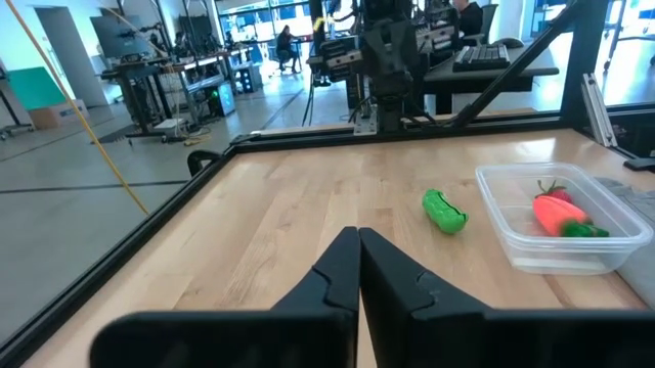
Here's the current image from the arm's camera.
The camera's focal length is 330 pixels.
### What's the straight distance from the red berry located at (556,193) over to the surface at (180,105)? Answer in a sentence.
It comes to 487.7 cm.

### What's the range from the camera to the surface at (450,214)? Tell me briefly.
Somewhere near 39.3 cm.

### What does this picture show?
A black gripper is over a light wooden tabletop with a green object and a clear tub of red and green items, with a robot arm, desks and seated people in the room behind.

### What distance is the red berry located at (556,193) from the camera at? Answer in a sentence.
I'd say 39.4 cm.

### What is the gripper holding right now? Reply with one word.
Nothing

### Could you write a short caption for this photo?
A robot gripper faces a wooden table with a green toy-like item and a clear plastic container on it.

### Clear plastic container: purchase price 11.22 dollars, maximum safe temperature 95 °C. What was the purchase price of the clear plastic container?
11.22 dollars

